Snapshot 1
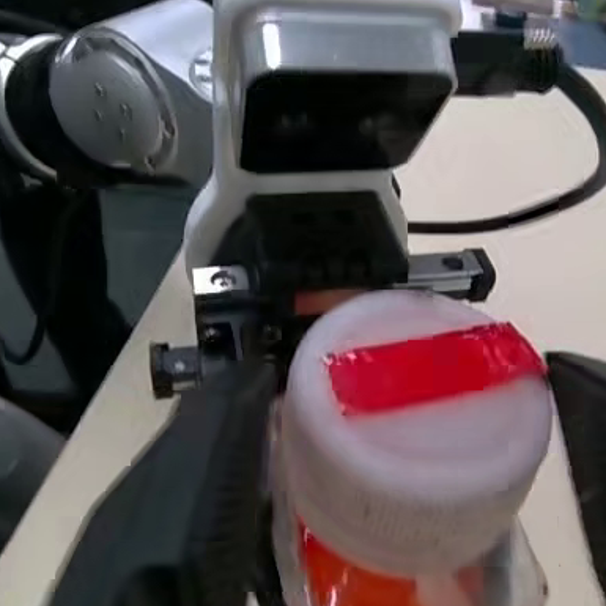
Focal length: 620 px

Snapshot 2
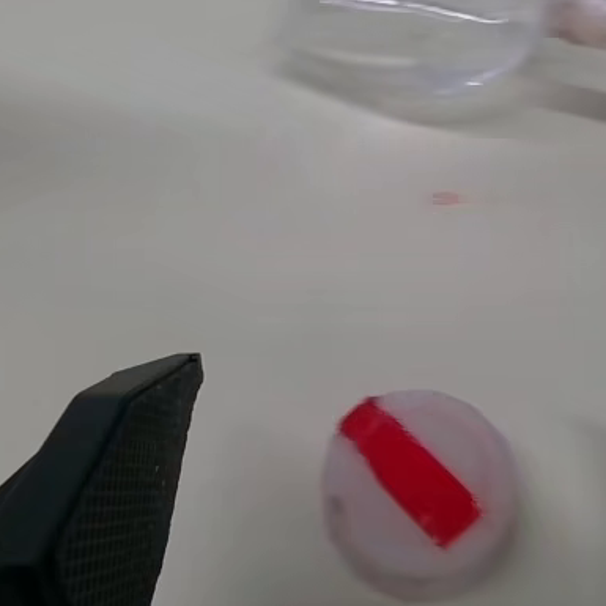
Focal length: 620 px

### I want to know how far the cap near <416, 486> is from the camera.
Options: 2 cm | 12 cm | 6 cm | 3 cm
12 cm

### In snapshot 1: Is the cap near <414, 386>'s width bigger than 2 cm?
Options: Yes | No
Yes

